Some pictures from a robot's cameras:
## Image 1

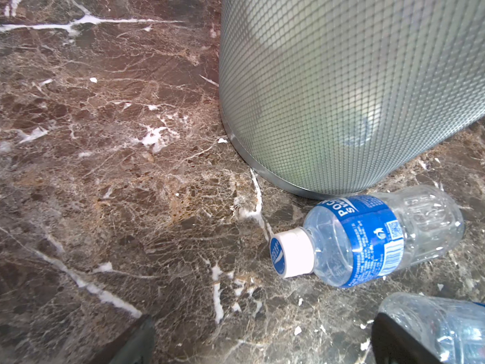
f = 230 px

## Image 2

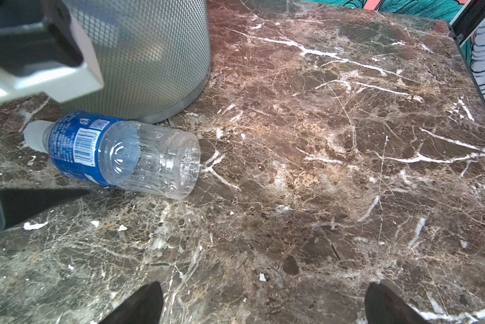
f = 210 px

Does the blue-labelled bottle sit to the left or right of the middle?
left
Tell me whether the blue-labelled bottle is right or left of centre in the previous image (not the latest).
right
